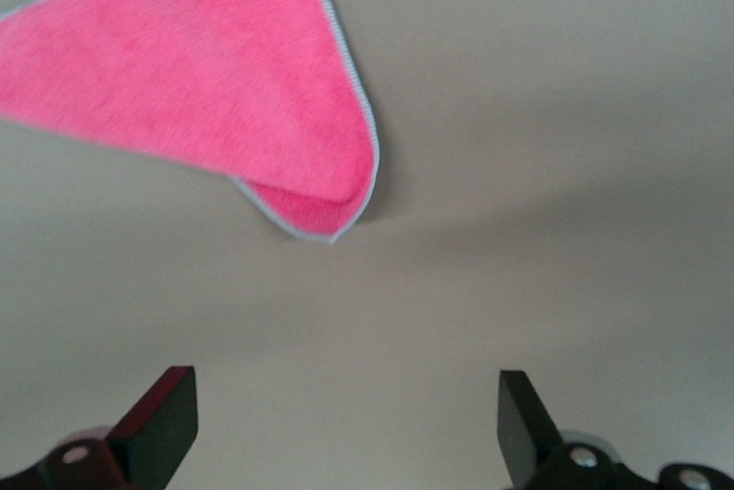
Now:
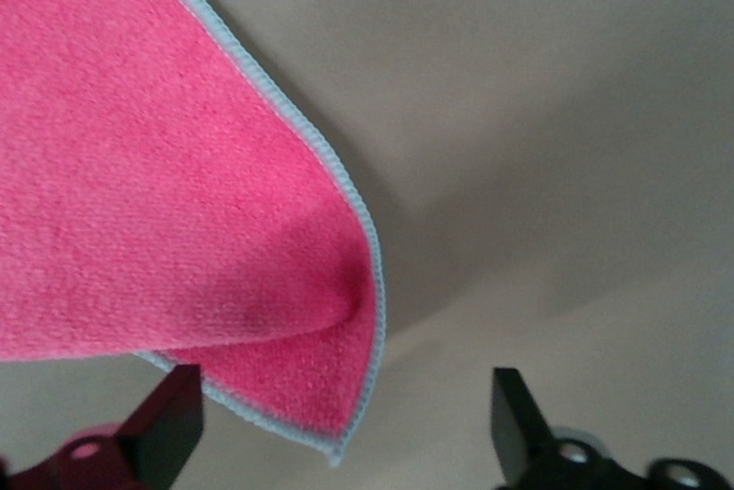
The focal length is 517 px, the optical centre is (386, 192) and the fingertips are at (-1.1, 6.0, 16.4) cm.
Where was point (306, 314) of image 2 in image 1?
[329, 189]
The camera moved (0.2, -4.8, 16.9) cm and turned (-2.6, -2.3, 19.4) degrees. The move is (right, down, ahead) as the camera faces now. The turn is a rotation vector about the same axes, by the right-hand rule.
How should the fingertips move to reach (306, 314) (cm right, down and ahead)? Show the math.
In image 1: (329, 189)
Lens distortion: small
Corrected for the turn = (329, 189) rotated by (2.6, 2.3, -19.4) degrees = (348, 182)
Parallax in y = 182 − 314 = -132 px
Pixels from centre = 182 − 192 = -10 px
Depth = (focal length × move down − pixels from centre × move ahead) ÷ parallax = (517 × (-4.8) − (-10) × 16.9) ÷ (-132) = (-2481.6 − (-169)) ÷ (-132) = -2312.6 ÷ (-132) = 17.5 cm
Right of the camera = (x − centre x) × depth ÷ focal length = (306 − 386) × 17.5 ÷ 517 = -2.7 cm
Down from the camera = (y − centre y) × depth ÷ focal length = (314 − 192) × 17.5 ÷ 517 = 4.1 cm
From the fingertips = (right, down, depth) − fingertips = (-2.7, 4.1, 17.5) − (-1.1, 6.0, 16.4) = (-1.6, -1.9, 1.1) cm
Would the fingertips close on that exact spot? maybe
